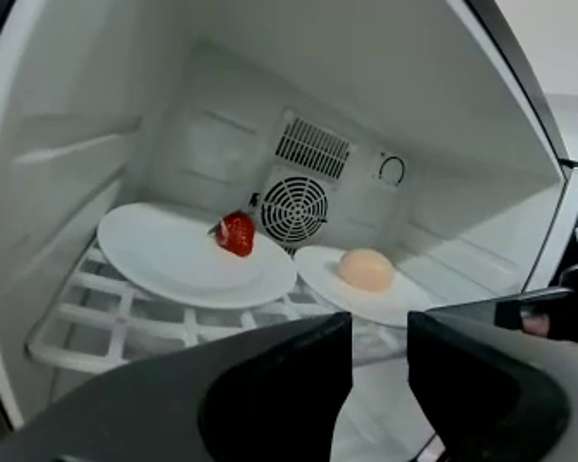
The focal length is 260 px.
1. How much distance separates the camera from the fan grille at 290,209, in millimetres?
295 millimetres
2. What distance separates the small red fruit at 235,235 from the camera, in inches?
8.9 inches
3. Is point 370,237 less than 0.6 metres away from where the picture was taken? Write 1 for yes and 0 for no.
1
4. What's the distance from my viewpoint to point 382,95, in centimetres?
18.8 centimetres
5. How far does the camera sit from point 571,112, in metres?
0.884 metres
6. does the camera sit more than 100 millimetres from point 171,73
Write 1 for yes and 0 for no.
1
